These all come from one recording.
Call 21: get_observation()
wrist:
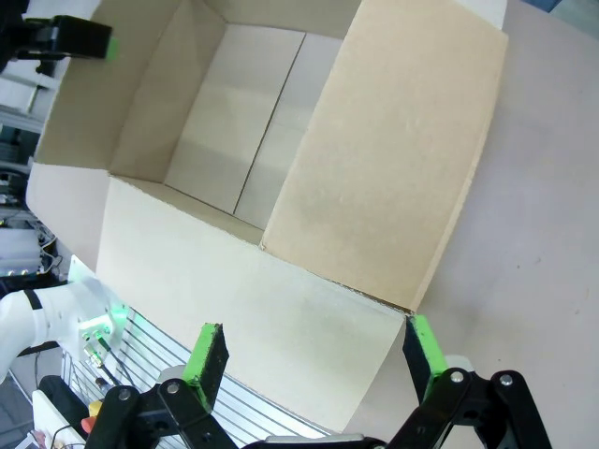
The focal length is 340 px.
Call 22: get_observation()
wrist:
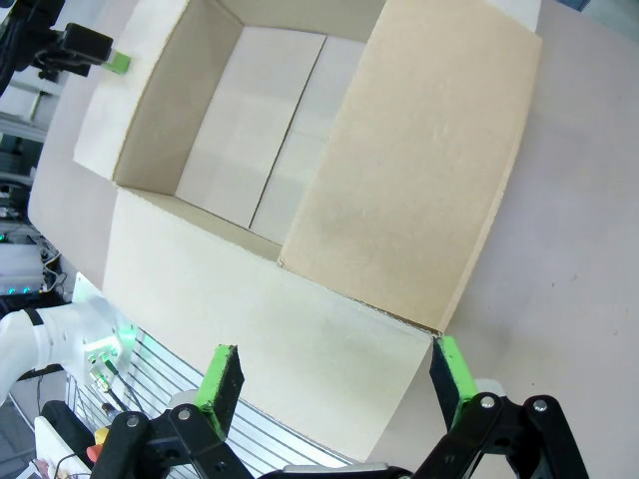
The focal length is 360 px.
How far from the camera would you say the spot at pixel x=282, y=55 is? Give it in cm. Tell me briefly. Maybe 39.2 centimetres.
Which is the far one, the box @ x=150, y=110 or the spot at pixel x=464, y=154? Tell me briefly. Looks like the box @ x=150, y=110.
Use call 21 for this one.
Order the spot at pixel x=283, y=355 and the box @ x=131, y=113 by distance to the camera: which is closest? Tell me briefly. The spot at pixel x=283, y=355, by the look of it.
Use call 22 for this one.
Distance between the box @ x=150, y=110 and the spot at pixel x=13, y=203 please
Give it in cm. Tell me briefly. Around 196.9 centimetres.
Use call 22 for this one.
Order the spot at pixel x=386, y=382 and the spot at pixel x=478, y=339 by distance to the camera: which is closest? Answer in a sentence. The nearer one is the spot at pixel x=386, y=382.
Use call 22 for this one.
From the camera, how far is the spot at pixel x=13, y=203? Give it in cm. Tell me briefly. About 153.2 centimetres from the camera.
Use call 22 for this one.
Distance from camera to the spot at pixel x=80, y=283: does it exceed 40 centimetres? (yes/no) yes
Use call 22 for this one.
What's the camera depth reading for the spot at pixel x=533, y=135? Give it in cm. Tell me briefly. Roughly 30.4 centimetres.
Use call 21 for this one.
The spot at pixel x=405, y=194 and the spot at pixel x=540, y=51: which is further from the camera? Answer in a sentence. The spot at pixel x=540, y=51 sits farther back.
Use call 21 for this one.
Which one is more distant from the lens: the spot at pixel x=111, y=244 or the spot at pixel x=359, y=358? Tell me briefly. the spot at pixel x=111, y=244
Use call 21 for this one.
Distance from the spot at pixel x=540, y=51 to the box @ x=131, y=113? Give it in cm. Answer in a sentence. I get 47.9 centimetres.
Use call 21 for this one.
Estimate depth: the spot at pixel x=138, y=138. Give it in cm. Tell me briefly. 36.6 centimetres from the camera.
